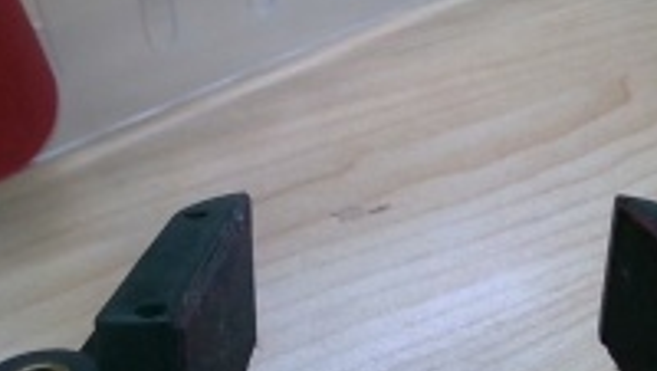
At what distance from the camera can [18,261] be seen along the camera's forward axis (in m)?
0.202

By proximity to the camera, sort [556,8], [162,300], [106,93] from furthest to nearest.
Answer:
[556,8] → [106,93] → [162,300]

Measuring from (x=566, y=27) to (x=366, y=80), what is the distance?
0.352 ft

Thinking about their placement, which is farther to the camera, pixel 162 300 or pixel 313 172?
pixel 313 172

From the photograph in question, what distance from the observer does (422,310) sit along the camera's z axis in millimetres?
206

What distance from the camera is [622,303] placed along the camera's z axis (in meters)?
0.095

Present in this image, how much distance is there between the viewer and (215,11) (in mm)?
234

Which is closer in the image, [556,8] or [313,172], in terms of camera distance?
[313,172]

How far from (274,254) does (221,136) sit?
5.3 centimetres

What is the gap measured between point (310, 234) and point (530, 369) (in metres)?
0.076

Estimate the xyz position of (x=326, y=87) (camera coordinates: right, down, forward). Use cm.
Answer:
(0.0, -3.7, 26.9)

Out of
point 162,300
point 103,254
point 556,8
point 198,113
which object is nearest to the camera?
point 162,300

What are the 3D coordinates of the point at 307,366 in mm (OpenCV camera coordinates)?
(-6, 49, 190)

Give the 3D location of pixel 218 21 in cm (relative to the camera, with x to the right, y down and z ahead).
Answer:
(-3.6, -5.4, 23.7)

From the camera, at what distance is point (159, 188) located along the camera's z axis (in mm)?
226

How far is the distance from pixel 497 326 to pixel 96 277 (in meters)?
0.116

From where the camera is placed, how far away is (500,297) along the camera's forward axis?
8.35 inches

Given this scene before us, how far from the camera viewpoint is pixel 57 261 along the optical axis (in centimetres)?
20.3

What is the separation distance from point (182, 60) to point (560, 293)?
14.3 centimetres

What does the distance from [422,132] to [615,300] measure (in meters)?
0.163

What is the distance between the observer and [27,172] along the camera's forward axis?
22.3 centimetres

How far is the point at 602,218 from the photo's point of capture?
0.787 ft

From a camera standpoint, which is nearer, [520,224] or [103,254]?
[103,254]
